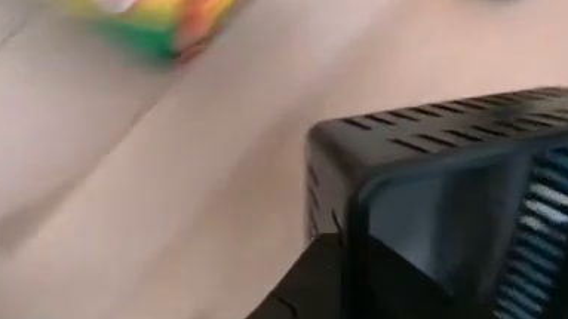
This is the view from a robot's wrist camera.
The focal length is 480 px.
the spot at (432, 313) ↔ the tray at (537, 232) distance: 116 mm.
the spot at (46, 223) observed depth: 191 mm.
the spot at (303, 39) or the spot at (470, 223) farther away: The spot at (303, 39).
